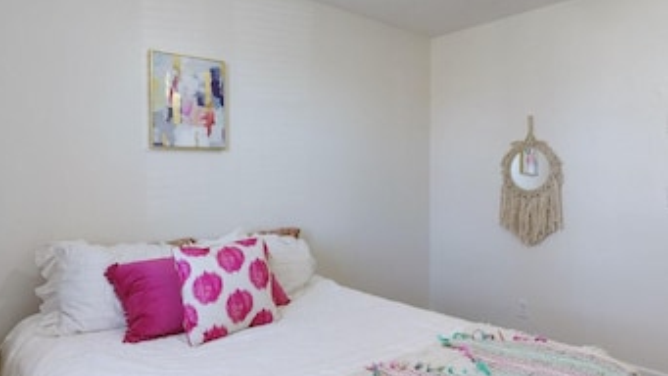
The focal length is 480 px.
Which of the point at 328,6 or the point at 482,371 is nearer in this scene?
the point at 482,371

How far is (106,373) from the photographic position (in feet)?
5.30

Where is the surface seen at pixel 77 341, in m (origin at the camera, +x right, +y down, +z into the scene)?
(-0.95, 0.57, 1.90)

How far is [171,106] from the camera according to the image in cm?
265

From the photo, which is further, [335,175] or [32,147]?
[335,175]

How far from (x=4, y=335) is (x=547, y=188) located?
10.3 feet

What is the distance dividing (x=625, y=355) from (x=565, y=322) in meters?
0.40

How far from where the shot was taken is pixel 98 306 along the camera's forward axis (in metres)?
2.05

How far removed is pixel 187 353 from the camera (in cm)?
181

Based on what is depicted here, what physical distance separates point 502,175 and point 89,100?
268cm

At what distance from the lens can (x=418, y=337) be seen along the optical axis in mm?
1910

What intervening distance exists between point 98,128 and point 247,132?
82 centimetres

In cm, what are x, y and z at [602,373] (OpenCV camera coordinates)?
(86, 59, 150)

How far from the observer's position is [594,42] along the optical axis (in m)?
3.00

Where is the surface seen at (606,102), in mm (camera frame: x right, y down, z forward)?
(1745, -546, 2960)

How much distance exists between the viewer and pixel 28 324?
2083 millimetres

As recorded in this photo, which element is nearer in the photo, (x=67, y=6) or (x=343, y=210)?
(x=67, y=6)

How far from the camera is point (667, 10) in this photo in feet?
8.77

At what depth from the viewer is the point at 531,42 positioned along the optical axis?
332 centimetres

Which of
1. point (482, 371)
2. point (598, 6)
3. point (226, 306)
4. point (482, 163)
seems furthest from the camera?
point (482, 163)

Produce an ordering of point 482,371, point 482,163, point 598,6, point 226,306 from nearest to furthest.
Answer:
point 482,371
point 226,306
point 598,6
point 482,163

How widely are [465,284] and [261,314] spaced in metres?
2.18

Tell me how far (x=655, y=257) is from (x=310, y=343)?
220 cm
